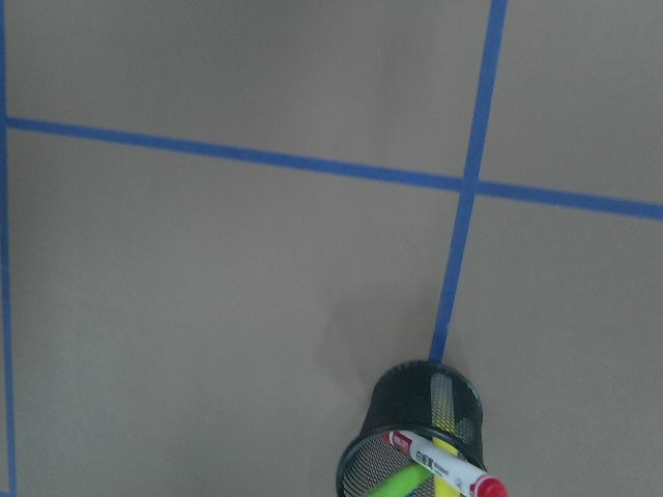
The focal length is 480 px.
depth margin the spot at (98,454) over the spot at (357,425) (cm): 7.0
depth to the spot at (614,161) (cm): 32.7
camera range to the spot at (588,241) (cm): 33.9
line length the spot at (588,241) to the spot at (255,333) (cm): 26.9
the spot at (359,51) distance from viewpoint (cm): 35.5
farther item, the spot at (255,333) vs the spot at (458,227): spot at (255,333)
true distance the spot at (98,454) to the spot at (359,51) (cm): 44.6
